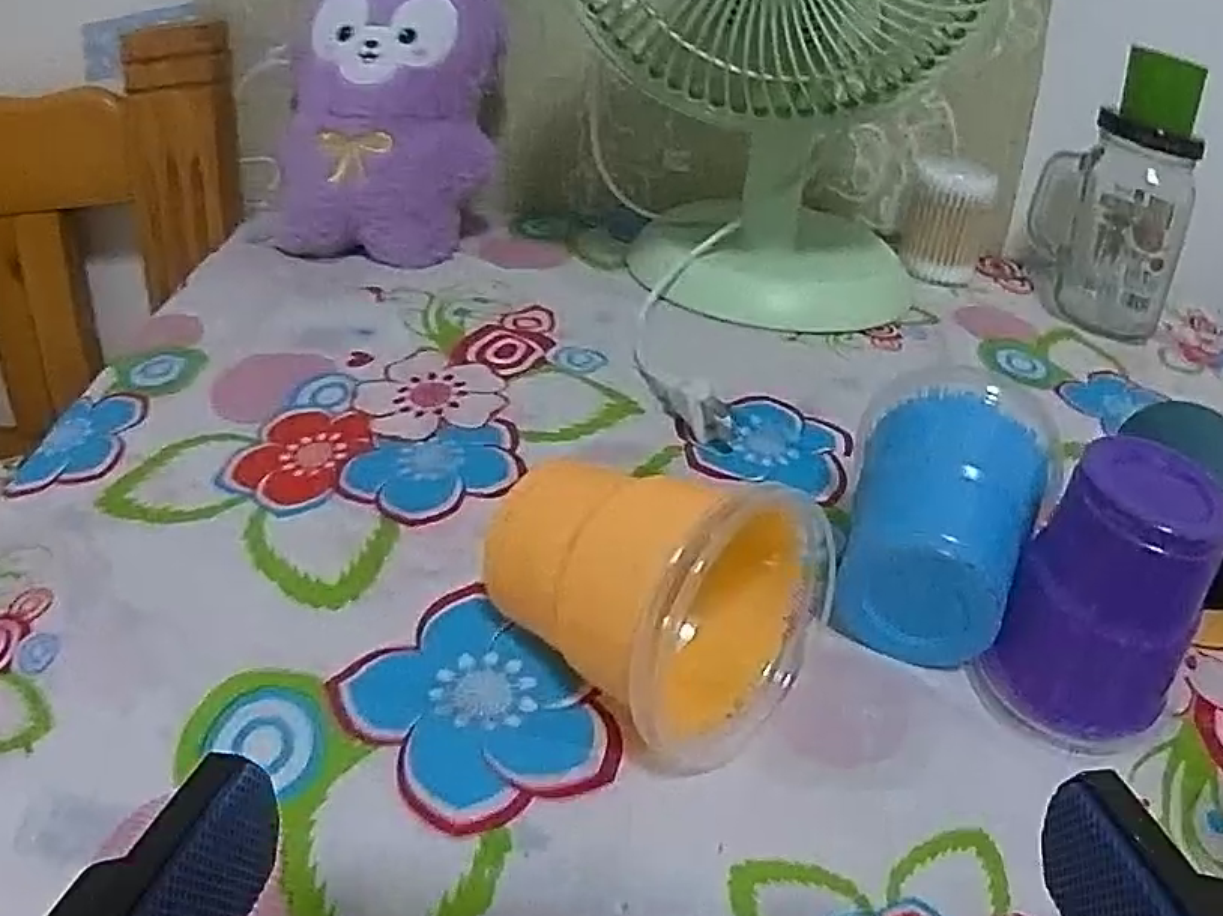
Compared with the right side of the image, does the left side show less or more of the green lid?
less
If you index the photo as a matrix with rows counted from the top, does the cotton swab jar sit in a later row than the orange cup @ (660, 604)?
no
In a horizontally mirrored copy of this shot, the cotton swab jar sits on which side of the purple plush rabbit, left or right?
left
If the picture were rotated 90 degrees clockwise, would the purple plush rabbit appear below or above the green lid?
above
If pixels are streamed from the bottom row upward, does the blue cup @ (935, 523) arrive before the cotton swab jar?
yes
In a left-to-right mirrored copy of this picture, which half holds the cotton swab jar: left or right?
left
